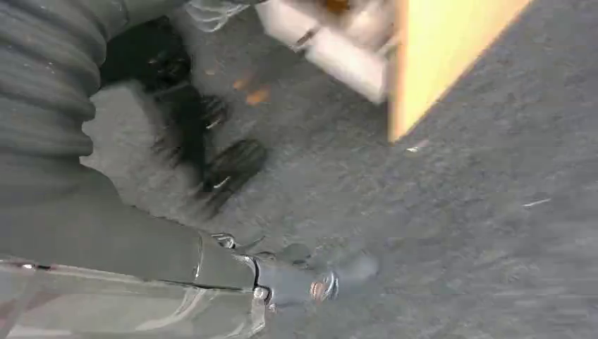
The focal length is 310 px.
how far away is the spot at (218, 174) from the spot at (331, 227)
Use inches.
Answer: 11.2 inches
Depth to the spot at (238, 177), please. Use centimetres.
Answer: 71.2 centimetres
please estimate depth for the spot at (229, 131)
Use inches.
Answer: 30.7 inches
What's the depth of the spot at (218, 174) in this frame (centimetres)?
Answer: 70.8 centimetres
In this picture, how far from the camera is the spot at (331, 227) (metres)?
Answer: 0.654 metres
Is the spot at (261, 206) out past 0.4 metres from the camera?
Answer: yes
